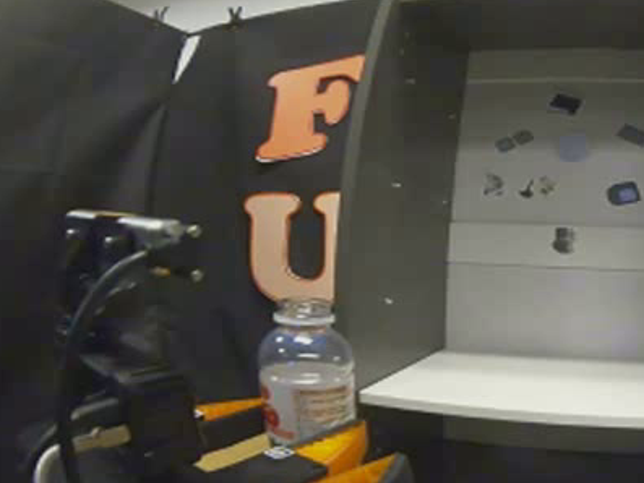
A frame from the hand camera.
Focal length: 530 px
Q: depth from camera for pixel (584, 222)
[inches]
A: Approx. 28 inches.
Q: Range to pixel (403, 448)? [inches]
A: Approx. 26 inches.
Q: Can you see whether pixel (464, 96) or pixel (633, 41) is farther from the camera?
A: Pixel (464, 96).
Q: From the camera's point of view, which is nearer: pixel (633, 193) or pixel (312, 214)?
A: Pixel (633, 193).
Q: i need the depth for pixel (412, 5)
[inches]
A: Approx. 24 inches.
